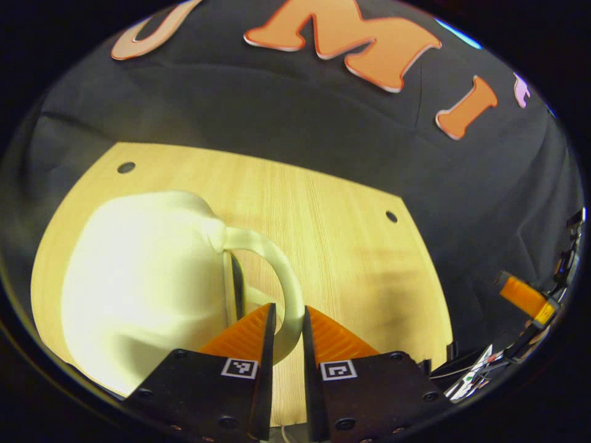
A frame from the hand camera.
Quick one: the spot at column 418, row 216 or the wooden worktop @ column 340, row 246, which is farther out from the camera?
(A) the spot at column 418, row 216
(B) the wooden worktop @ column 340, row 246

A

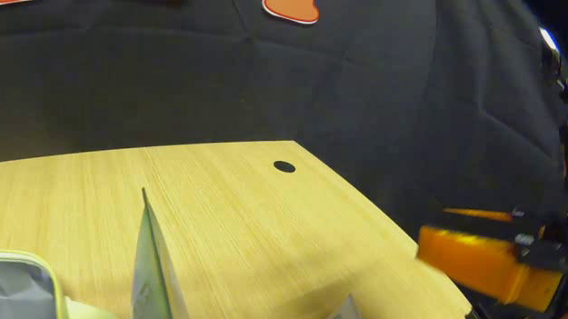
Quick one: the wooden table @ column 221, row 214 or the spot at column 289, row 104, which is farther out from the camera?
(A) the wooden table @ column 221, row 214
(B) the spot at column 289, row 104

B

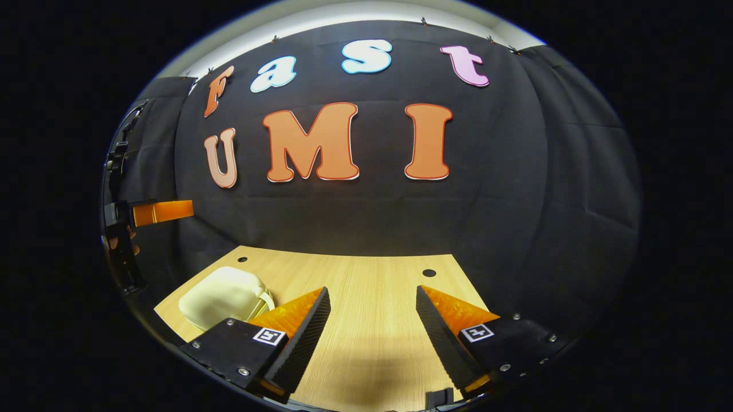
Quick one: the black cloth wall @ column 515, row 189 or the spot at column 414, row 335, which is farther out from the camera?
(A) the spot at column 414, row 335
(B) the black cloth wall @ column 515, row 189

B

